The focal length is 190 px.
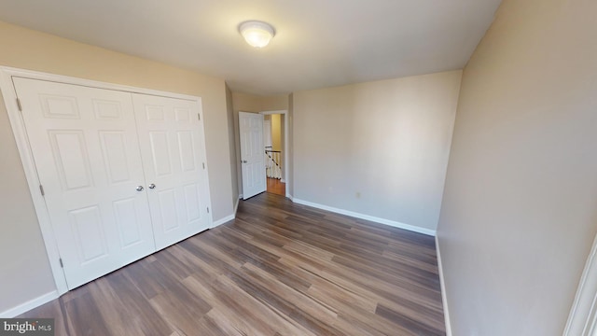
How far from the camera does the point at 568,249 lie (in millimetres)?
531

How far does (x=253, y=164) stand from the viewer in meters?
4.71

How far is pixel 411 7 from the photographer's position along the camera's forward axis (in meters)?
1.33

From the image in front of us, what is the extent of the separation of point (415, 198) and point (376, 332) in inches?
82.3

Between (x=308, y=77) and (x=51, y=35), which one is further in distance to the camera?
(x=308, y=77)

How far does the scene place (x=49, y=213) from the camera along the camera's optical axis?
1.79 m

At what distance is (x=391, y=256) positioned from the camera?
2518mm

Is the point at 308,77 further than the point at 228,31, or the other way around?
the point at 308,77

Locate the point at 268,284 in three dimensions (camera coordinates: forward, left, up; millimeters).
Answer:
(2039, 319, -1222)

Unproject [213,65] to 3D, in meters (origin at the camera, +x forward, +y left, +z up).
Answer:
(2.45, 1.08, 1.29)

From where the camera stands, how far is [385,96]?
3035 millimetres

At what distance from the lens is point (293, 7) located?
135cm

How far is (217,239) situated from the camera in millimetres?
2875

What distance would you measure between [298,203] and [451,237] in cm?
285

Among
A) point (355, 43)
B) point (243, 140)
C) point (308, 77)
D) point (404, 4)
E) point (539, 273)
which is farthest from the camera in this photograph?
point (243, 140)

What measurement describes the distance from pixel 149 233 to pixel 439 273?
11.6ft

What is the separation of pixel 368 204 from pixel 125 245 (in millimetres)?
3523

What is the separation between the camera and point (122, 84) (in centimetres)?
212

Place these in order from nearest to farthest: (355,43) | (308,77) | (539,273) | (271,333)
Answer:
(539,273) → (271,333) → (355,43) → (308,77)

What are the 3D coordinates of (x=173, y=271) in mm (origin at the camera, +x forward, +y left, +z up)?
(2223, 1439, -1182)

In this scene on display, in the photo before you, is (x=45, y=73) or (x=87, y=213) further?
(x=87, y=213)

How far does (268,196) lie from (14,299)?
3.60 metres

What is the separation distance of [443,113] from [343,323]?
9.24 feet
